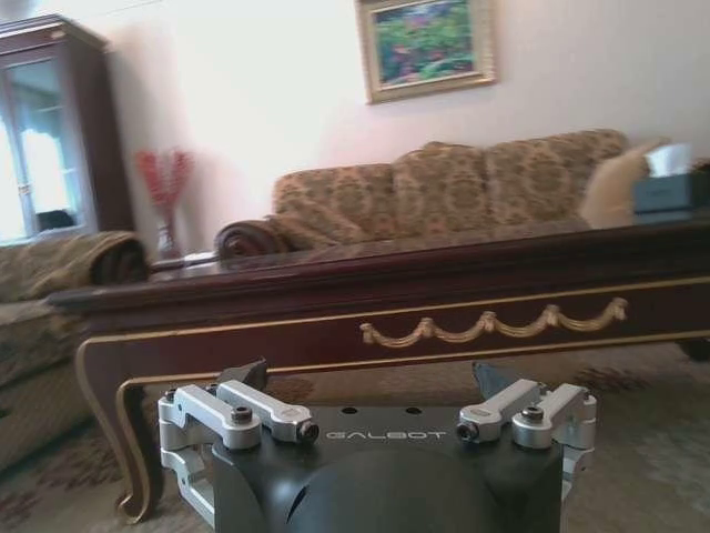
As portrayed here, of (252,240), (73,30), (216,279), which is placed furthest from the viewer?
(73,30)

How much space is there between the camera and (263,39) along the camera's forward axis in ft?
9.294

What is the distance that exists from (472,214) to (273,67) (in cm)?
162.0

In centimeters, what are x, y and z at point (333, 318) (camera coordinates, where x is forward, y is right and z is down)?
(79.7, -3.0, 9.0)

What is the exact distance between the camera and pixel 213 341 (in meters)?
0.834

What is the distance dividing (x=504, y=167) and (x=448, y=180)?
31.0 centimetres

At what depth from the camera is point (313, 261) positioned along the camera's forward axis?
77.7 centimetres

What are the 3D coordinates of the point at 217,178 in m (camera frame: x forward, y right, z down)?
(2.980, -0.904, -0.624)

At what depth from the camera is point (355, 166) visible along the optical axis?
2.613 meters

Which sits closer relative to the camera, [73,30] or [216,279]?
[216,279]

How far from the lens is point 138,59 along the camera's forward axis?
297.3 cm

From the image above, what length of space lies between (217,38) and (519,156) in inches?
82.39

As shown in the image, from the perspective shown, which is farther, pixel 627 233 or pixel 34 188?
pixel 34 188

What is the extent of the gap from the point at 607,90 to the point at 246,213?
2.366m

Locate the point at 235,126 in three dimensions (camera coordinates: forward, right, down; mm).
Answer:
(2923, -768, -965)

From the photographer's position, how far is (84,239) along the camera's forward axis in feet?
5.399

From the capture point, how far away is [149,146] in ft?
9.930

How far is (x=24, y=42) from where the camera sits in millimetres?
2618

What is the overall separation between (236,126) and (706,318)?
2.793 meters

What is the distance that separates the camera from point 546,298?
0.742m

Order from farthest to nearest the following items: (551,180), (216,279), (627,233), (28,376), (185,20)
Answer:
(185,20) > (551,180) > (28,376) > (216,279) > (627,233)

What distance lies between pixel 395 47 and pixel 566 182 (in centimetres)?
133.6
